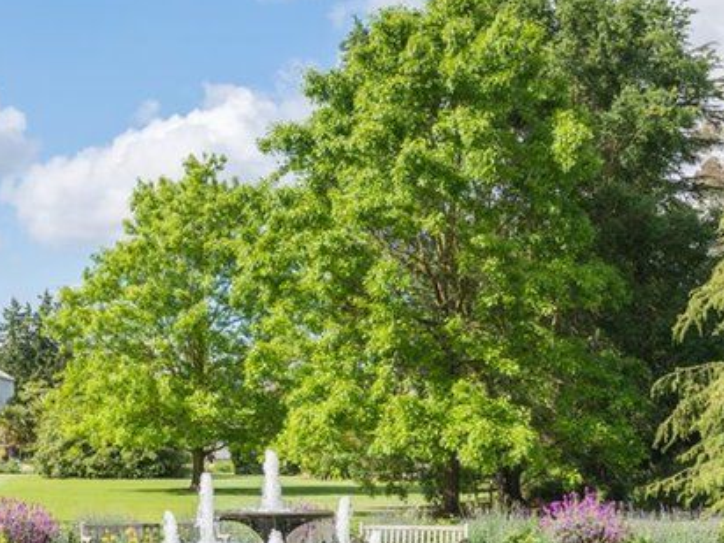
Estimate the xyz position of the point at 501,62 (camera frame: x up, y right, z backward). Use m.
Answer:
(3.99, 2.63, -26.39)

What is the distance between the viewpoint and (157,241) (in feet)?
135

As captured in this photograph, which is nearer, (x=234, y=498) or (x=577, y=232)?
(x=577, y=232)

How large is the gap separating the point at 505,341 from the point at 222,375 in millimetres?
16112

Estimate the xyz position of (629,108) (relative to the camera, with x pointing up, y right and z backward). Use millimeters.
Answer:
(3606, 5870, -30939)

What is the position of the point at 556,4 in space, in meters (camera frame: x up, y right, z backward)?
(6.25, 4.48, -32.56)

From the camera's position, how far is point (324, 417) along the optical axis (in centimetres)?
2533

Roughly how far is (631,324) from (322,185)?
25.0ft

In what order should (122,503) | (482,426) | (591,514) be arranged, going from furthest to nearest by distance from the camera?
1. (122,503)
2. (482,426)
3. (591,514)

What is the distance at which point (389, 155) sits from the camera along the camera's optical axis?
2660cm

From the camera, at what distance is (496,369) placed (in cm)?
2640

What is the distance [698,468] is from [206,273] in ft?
61.8

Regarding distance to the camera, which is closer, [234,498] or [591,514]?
[591,514]

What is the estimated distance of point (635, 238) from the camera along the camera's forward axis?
101 feet

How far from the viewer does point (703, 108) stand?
33468mm

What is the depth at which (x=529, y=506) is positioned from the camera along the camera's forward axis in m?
28.4

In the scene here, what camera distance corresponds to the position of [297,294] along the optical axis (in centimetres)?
2784

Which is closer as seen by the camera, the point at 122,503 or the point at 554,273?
the point at 554,273

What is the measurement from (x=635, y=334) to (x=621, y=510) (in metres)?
4.44

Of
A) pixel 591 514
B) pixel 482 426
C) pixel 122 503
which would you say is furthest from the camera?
pixel 122 503

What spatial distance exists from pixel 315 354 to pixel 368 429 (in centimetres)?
197

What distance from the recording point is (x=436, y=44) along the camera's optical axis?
2718 cm

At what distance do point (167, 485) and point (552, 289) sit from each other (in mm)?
26003
